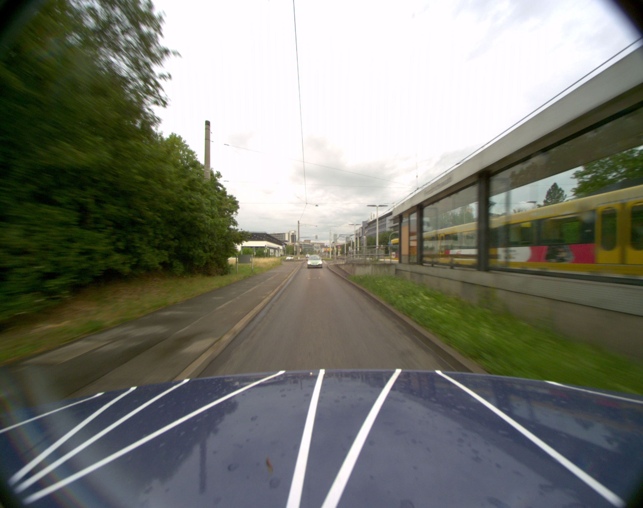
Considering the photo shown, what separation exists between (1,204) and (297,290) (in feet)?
27.4

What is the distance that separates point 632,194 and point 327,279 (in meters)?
12.7

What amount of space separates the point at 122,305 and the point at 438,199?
32.3 ft

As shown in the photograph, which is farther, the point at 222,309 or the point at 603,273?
the point at 603,273

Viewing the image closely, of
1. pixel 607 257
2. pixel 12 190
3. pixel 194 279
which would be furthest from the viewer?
pixel 194 279

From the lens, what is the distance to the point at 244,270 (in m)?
19.3

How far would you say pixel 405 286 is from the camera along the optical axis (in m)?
8.50

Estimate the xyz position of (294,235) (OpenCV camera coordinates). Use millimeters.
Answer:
(-4397, -3270, 34886)

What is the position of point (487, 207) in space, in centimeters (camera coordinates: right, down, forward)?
(371, -111, 507)

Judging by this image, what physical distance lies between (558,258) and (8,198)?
15276 millimetres

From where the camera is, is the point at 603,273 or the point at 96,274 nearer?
the point at 96,274

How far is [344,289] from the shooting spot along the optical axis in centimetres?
1054

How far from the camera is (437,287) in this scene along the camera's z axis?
708 cm

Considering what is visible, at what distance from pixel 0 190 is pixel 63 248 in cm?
142

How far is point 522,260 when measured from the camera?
10663 mm

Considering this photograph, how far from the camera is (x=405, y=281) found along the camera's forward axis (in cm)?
999

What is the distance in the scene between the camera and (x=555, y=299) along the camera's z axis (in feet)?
11.1

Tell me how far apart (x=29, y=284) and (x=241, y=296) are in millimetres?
5137

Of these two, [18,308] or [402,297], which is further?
[402,297]

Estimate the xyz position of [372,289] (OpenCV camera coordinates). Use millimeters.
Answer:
(1867, 1249, 8512)

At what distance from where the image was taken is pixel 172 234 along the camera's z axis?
28.3 ft

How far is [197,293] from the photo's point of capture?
333 inches

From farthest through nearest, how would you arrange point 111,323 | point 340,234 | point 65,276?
point 340,234 → point 111,323 → point 65,276
